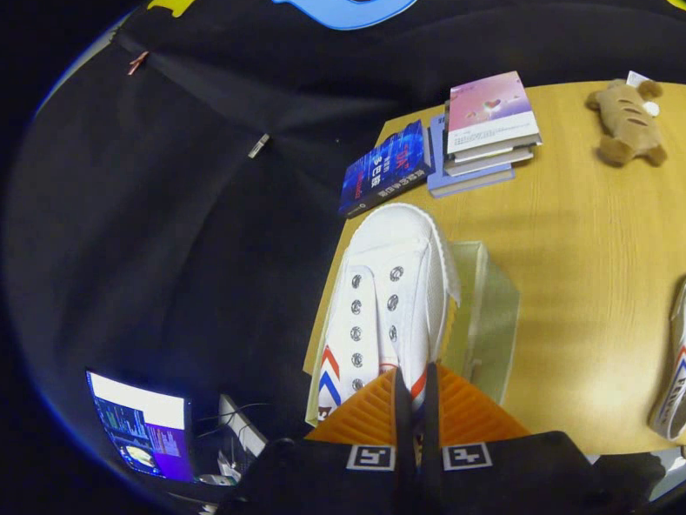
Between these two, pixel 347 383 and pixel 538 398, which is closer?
pixel 347 383

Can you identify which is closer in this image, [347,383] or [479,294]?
[347,383]

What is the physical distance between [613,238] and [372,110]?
0.841 meters

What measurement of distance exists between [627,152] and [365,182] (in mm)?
543

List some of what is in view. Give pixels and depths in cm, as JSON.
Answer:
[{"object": "brown plush toy", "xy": [628, 123], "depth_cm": 22.0}, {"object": "dark blue book", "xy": [383, 167], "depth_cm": 60.0}, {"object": "wooden table", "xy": [594, 227], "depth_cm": 28.9}, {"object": "white canvas shoe", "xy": [386, 297], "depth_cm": 15.6}]

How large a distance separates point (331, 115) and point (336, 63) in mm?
267

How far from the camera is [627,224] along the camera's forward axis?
0.247 metres

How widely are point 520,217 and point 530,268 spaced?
0.103 metres

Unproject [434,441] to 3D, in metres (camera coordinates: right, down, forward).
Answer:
(0.025, 0.071, 0.073)

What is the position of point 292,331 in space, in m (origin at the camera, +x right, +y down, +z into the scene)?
(-0.200, 0.312, 1.030)

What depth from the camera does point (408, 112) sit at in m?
0.804

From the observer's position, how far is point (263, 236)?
1005mm

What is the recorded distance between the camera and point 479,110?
1.371ft

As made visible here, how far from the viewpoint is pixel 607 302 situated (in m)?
0.245

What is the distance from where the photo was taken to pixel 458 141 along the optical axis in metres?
0.421

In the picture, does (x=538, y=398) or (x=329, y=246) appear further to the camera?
(x=329, y=246)

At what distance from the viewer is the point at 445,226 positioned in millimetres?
492

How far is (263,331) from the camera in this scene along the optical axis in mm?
980
